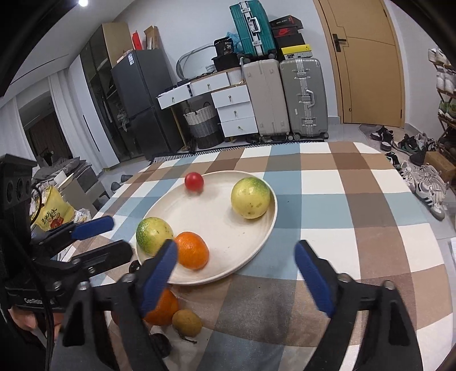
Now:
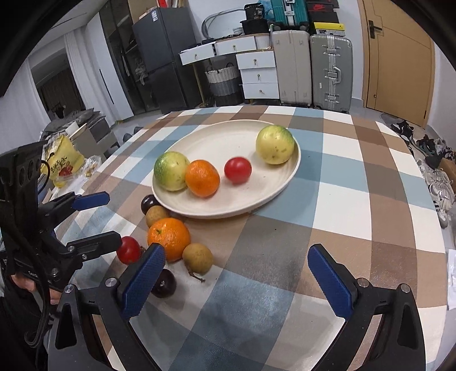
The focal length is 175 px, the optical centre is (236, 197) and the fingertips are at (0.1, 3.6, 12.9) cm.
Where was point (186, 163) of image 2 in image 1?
[167, 231]
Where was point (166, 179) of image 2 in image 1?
[149, 248]
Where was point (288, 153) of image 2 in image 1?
[264, 206]
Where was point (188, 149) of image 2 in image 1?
[168, 210]
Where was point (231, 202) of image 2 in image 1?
[213, 265]
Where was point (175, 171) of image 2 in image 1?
[156, 241]
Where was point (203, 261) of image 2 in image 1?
[192, 326]
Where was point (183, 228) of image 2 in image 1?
[170, 295]
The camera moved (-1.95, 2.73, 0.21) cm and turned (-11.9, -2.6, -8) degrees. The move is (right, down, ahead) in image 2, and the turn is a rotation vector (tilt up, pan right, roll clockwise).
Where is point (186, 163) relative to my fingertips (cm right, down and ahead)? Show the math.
In image 1: (167, 231)
Lens distortion: too large to triangulate
Depth ≈ 21.6 cm
Right of the camera ≈ -6.4 cm
Down from the camera ≈ -4.3 cm
From the fingertips = (right, down, depth) − fingertips = (-6.4, -4.3, 21.6) − (0.1, 3.6, 12.9) = (-6.5, -7.9, 8.7) cm
Between the fingers? no
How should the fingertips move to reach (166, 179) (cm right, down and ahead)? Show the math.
In image 1: (149, 248)
Lens distortion: too large to triangulate
Depth ≈ 20.9 cm
Right of the camera ≈ -8.9 cm
Down from the camera ≈ -2.3 cm
From the fingertips = (right, down, depth) − fingertips = (-8.9, -2.3, 20.9) − (0.1, 3.6, 12.9) = (-9.0, -5.9, 8.0) cm
Between the fingers? no
